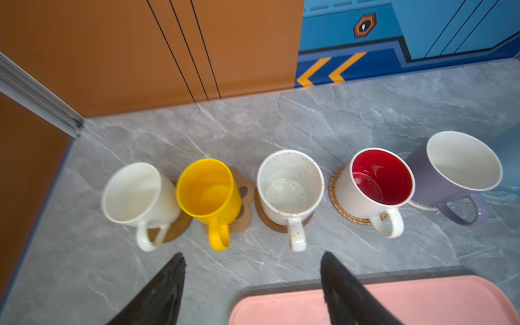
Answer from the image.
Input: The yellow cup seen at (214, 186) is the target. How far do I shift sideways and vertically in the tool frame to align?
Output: Left 0.071 m, down 0.110 m
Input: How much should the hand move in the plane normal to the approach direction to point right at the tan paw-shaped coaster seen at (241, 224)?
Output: Left 0.019 m, down 0.156 m
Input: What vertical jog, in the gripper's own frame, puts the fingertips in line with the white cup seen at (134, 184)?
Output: Down 0.079 m
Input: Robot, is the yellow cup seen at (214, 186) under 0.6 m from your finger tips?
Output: Yep
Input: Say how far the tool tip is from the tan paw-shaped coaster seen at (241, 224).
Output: About 0.241 m
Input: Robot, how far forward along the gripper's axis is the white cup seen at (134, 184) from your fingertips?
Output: About 0.188 m
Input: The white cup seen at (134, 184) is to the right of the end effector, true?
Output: Nope
